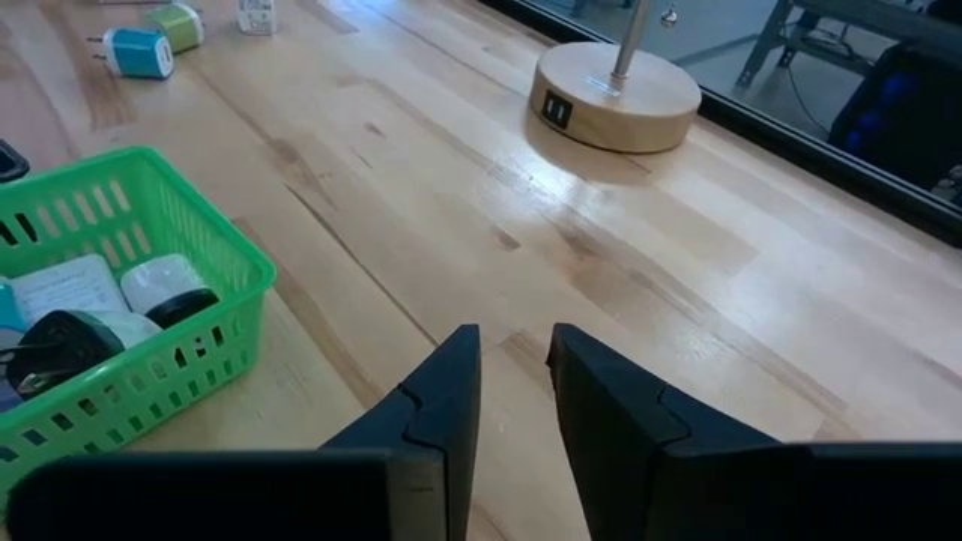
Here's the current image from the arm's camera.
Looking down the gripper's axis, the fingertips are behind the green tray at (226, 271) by 9.3 centimetres.
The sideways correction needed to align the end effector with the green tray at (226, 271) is 11.5 centimetres to the left.
